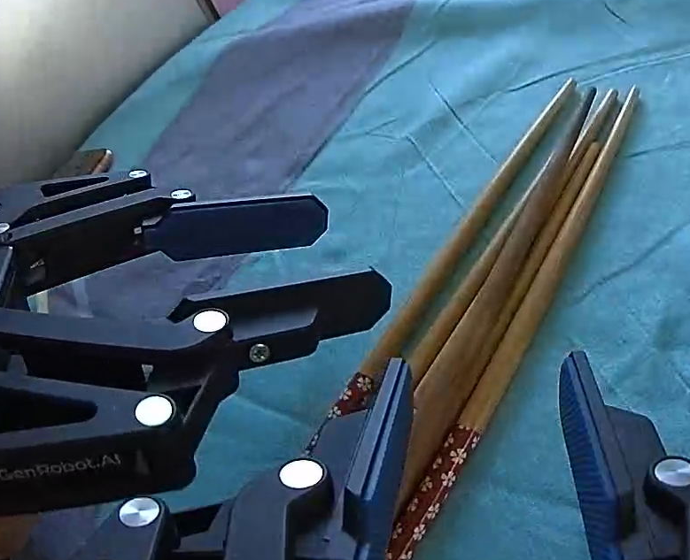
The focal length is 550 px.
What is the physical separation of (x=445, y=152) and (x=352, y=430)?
0.431 feet

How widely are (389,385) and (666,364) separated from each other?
0.070 metres

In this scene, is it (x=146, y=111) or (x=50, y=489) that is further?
(x=146, y=111)

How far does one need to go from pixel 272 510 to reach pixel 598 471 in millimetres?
49

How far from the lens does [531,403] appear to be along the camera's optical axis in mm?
128

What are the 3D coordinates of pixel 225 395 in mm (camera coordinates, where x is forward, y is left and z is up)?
(107, 25, -23)

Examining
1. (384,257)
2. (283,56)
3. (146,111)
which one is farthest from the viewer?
(146,111)

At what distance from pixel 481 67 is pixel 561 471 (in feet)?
0.579

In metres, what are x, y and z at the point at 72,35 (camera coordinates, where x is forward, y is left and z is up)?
(0.435, 0.276, 0.218)

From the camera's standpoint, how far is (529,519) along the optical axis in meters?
0.111

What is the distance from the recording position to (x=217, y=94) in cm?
33.2

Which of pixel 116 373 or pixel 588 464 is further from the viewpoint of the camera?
pixel 116 373

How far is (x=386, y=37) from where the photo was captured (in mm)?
272

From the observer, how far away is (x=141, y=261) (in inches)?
10.04

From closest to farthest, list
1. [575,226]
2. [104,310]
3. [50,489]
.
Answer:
[50,489] → [575,226] → [104,310]

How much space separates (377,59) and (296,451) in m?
0.199

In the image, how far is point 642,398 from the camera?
0.113 meters

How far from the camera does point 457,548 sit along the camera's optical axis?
0.115 meters

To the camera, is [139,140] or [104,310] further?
[139,140]

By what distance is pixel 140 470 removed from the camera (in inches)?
3.35

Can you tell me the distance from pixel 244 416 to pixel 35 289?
7.6cm

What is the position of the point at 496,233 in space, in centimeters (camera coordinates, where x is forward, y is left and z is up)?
(16.4, -4.7, 1.4)

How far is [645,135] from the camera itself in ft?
0.518
